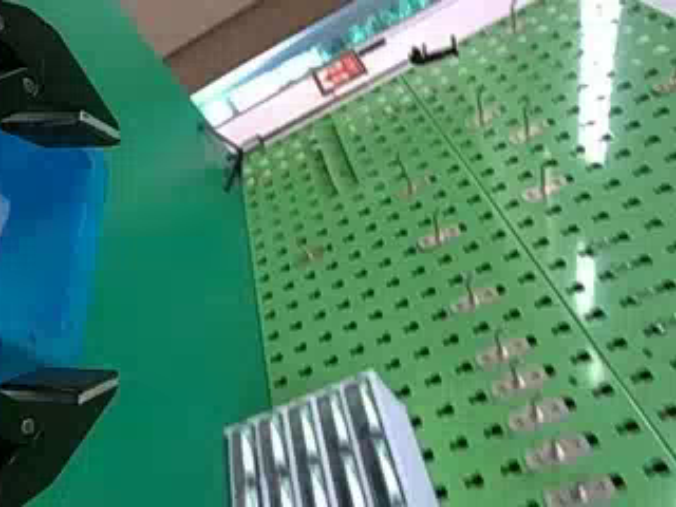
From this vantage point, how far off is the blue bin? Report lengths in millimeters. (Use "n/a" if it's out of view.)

Around 368 mm

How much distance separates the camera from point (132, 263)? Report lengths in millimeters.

Around 589 mm

